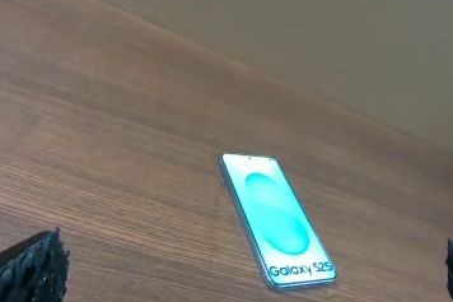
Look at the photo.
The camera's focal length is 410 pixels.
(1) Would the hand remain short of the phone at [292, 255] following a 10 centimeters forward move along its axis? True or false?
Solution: True.
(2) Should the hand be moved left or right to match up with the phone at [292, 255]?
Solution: right
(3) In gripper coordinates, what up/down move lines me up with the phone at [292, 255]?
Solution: Down 18.9 centimeters.
